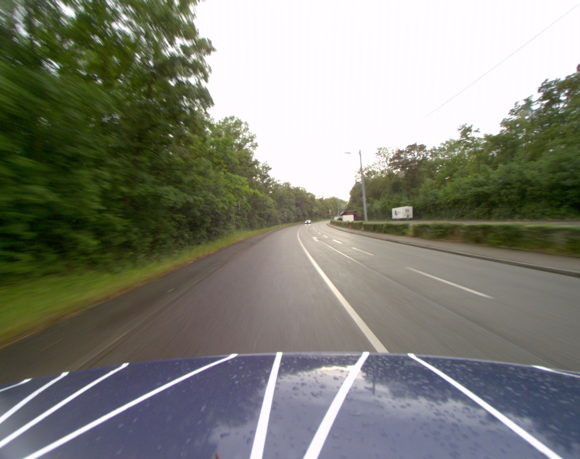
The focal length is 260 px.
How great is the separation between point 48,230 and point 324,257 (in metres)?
9.81

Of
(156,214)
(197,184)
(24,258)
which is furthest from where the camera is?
(197,184)

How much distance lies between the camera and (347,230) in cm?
3210

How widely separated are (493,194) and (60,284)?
3960 centimetres

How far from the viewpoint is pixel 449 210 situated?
4238 cm

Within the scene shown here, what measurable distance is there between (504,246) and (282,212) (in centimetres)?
6481

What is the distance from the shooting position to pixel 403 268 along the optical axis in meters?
8.54

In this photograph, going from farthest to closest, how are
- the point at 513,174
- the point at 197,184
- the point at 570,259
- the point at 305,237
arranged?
the point at 513,174
the point at 305,237
the point at 197,184
the point at 570,259

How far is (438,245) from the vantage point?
43.0 feet

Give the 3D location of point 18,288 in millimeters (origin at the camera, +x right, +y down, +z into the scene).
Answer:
(-6623, 1439, 5999)

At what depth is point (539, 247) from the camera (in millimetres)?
8831

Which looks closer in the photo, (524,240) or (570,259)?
(570,259)

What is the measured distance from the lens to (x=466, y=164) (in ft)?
176

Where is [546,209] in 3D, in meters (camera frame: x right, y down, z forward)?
(24.43, -1.92, 25.54)

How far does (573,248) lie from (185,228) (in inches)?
673

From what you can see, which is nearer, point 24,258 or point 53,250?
point 24,258

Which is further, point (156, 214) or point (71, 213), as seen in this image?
point (156, 214)

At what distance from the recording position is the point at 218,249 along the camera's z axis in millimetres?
14208

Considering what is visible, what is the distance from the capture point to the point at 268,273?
27.0 ft

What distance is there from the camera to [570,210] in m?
24.0

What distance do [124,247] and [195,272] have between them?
4244mm

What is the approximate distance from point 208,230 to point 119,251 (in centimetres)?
924

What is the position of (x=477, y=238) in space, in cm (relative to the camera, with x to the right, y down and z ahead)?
(814, 38, 1157)
